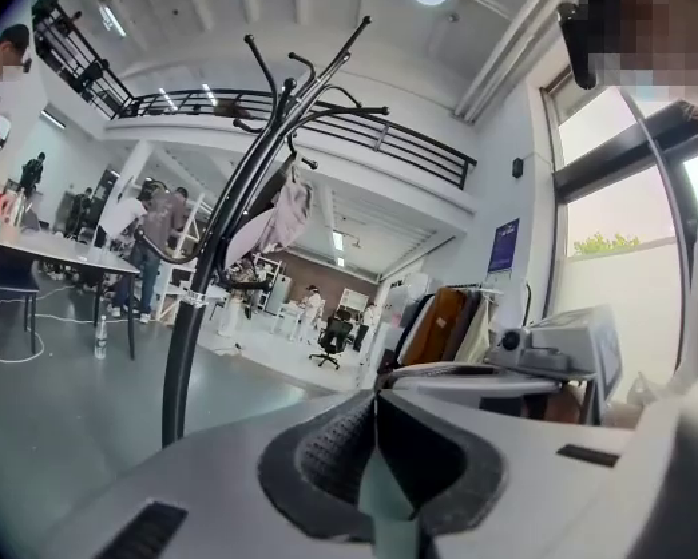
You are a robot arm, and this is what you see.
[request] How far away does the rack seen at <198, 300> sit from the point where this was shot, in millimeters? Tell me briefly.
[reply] From the viewpoint of this photo, the rack seen at <198, 300> is 341 mm away.
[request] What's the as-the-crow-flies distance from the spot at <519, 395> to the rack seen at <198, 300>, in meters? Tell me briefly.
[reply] The straight-line distance between the spot at <519, 395> and the rack seen at <198, 300> is 0.460 m.
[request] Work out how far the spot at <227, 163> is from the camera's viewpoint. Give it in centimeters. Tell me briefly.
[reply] Seen from the camera, the spot at <227, 163> lies at a depth of 315.5 cm.
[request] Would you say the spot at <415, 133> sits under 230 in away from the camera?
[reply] yes
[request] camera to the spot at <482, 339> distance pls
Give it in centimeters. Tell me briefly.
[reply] The spot at <482, 339> lies at roughly 93.8 cm from the camera.
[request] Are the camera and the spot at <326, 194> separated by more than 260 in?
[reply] no
